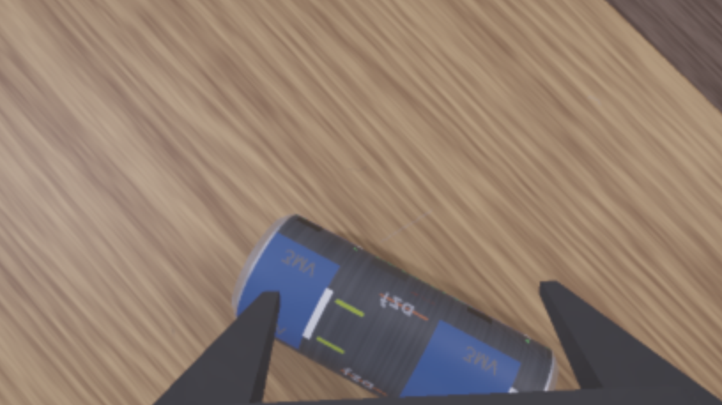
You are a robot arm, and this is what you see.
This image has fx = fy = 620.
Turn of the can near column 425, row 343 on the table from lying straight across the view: 28°
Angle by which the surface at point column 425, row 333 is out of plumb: 73°
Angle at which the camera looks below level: 80°
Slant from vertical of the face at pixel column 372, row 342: 78°
